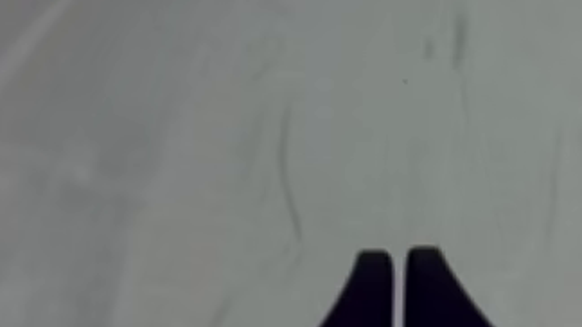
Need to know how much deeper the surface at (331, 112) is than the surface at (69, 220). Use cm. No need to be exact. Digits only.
8
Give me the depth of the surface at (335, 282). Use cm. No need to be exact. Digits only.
34
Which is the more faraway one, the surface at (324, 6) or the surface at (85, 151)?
surface at (324, 6)
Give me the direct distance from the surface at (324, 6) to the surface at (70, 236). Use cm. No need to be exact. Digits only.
27
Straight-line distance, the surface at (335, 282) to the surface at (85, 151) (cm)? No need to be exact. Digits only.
15
